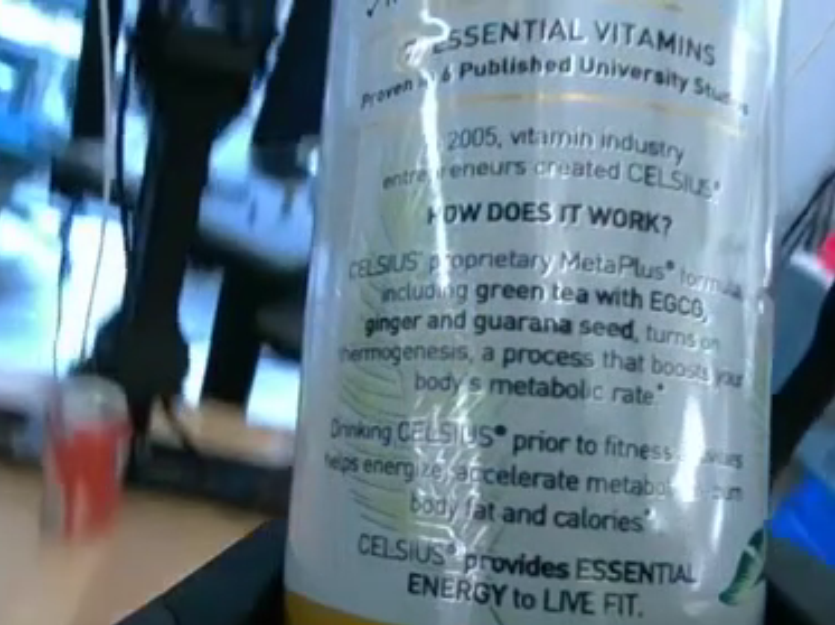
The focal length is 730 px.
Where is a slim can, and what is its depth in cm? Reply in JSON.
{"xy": [527, 538], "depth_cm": 6.4}
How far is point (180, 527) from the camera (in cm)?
67.2
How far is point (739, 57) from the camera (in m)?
0.07
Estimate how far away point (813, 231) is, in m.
3.50
